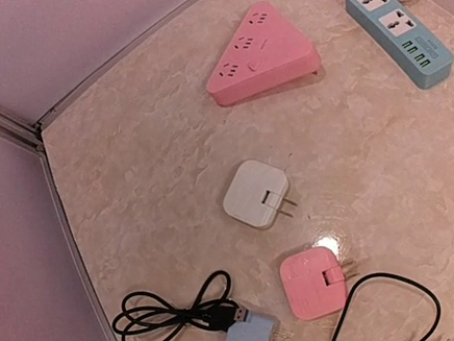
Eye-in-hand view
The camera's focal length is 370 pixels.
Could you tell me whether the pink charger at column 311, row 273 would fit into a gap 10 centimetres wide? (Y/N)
Y
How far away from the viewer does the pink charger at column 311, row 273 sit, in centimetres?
34.7 centimetres
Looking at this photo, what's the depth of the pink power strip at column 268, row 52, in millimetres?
391 millimetres
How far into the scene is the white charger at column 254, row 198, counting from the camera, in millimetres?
384 millimetres
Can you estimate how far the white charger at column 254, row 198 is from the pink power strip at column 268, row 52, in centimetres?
16.7 centimetres
